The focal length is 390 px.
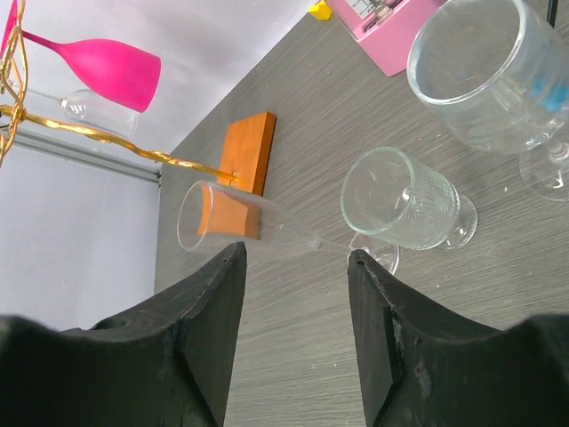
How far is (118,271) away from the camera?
89.5 centimetres

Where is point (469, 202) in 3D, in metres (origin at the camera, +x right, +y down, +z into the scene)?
(0.168, -0.010, 0.340)

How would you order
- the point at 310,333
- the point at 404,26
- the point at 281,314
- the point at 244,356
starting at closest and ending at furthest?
the point at 404,26, the point at 310,333, the point at 281,314, the point at 244,356

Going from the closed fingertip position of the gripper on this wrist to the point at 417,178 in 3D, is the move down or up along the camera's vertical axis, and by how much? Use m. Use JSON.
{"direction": "up", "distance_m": 0.042}

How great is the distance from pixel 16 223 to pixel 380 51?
0.777m

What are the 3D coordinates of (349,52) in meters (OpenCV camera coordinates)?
(0.089, -0.218, 0.515)

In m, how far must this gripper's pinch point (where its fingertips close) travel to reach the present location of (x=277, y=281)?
0.385

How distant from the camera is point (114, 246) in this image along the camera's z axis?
91.0 centimetres

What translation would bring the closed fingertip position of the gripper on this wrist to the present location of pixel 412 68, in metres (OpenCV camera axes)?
(0.063, -0.093, 0.049)

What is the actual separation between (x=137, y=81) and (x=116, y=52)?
4.3 cm

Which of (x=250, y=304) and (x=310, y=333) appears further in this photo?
(x=250, y=304)

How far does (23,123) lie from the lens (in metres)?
0.848

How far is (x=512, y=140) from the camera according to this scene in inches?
7.69

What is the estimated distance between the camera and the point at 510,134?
19.0 centimetres

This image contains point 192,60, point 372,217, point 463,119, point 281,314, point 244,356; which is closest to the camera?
point 463,119

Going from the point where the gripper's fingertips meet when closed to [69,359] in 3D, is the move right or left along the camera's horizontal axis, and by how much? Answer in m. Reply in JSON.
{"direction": "left", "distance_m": 0.029}

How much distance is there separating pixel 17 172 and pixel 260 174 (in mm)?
581

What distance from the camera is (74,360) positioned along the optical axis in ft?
0.149

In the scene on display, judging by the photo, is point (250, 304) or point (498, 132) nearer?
point (498, 132)

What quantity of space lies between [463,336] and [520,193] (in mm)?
295

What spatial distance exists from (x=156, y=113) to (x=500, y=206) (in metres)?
0.730

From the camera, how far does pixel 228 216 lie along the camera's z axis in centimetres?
28.0

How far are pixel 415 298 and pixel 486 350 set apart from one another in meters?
0.052

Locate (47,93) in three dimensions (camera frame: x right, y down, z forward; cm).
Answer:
(-47.0, -23.8, 78.1)

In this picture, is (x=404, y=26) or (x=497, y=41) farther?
(x=404, y=26)

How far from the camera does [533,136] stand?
0.193 metres

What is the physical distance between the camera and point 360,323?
118 mm
